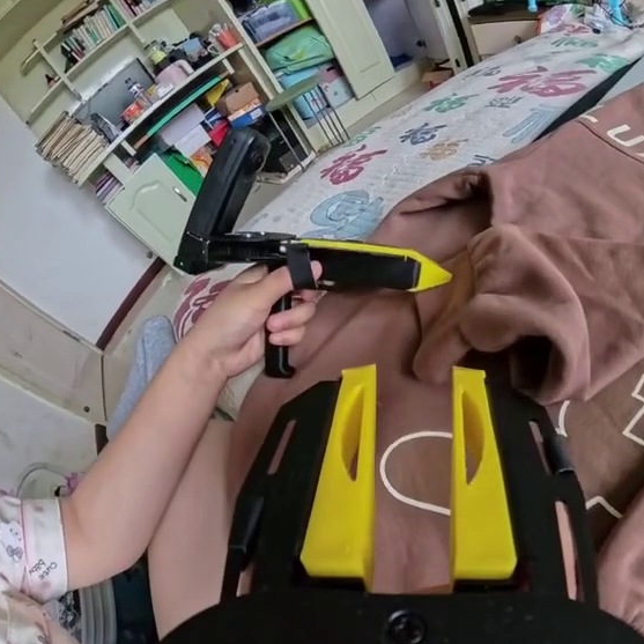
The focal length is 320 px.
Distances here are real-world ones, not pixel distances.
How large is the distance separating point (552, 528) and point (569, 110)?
59.5 centimetres

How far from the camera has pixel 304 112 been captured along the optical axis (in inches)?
85.30

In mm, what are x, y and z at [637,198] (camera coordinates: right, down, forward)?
(281, -137, 201)

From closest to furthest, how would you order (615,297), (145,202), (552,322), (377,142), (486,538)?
(486,538) → (552,322) → (615,297) → (377,142) → (145,202)

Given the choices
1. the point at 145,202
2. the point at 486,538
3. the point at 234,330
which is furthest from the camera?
the point at 145,202

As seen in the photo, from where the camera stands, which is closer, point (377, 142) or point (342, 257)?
point (342, 257)

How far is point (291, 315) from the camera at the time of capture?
28.0 cm

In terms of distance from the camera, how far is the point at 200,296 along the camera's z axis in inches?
20.70

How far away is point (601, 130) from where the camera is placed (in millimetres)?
270

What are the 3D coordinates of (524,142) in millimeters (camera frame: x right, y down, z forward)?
(256, -263, 361)

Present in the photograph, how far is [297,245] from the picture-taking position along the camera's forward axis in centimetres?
24.5

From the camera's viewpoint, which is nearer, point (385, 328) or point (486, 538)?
point (486, 538)

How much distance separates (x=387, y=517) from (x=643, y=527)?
158 millimetres

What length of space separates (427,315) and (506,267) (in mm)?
83

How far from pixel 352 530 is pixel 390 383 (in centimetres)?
18.9

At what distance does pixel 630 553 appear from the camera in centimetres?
8.2

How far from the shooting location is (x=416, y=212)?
353 millimetres

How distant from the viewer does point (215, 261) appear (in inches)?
10.25

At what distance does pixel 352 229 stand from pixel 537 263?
29.5 centimetres

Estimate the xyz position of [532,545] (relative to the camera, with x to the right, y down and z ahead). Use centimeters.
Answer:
(4.1, 4.5, 4.6)

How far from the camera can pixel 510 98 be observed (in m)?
0.482

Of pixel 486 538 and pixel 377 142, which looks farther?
pixel 377 142

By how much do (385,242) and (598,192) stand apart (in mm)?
228
